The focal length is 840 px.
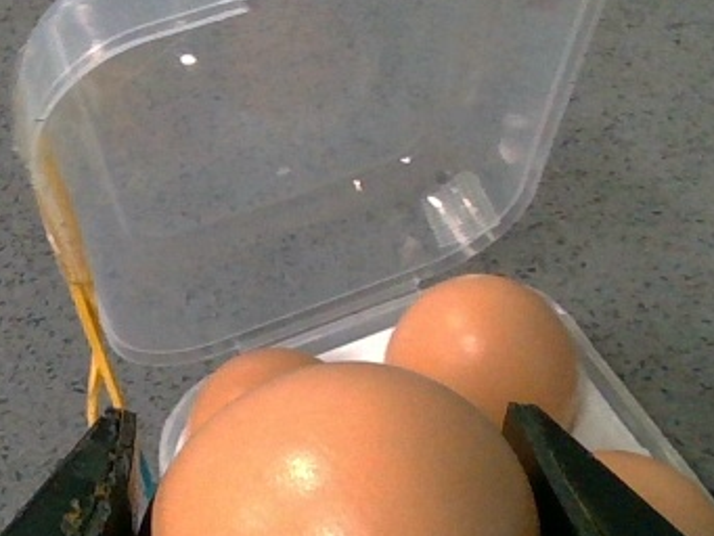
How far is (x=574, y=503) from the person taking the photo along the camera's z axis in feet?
0.277

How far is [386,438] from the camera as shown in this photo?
0.259 ft

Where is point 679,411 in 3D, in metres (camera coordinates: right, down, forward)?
(0.082, 0.037, 0.231)

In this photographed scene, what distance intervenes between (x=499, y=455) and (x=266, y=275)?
175 millimetres

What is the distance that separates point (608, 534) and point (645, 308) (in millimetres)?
183

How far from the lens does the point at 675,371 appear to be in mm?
238

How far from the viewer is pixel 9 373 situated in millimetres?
236

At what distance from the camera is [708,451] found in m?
0.223

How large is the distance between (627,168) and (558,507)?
8.79 inches

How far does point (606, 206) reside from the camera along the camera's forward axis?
10.98 inches

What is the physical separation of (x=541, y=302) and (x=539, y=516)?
100mm

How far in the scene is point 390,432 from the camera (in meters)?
0.080

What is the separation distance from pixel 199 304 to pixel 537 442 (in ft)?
0.538

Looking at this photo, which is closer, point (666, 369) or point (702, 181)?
point (666, 369)

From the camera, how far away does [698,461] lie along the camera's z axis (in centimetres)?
22.1

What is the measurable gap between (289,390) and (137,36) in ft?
0.181

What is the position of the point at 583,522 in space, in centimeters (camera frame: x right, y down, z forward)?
(2.1, 2.4, 8.2)

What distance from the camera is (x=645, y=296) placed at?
0.255m

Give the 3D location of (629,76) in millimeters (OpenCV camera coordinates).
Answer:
(98, -71, 321)
